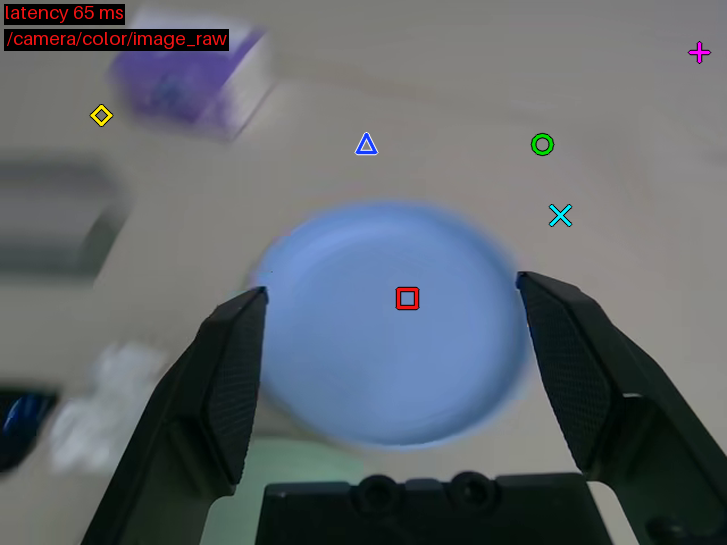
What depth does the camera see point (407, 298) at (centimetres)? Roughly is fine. 35 centimetres, roughly.
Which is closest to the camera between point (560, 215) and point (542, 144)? Point (560, 215) is closer to the camera.
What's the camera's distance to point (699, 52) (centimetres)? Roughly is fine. Roughly 63 centimetres.
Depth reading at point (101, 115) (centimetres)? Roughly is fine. Around 47 centimetres.
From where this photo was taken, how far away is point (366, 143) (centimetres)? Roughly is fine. Looks like 46 centimetres.
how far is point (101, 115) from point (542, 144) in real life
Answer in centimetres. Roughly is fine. ~47 centimetres
